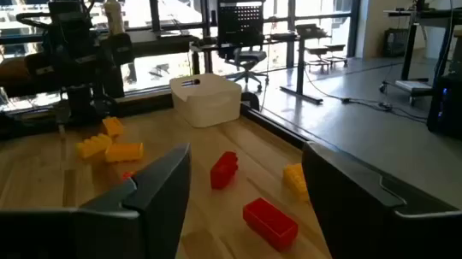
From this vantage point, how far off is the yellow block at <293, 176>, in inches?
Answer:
16.5 in.
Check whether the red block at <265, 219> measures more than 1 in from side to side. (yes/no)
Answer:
Yes.
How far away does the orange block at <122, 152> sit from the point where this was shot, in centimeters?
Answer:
51.3 cm.
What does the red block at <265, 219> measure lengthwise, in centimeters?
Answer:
6.8 cm.
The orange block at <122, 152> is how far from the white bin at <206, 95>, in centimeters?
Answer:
21.7 cm.
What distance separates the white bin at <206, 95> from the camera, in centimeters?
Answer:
62.5 cm.
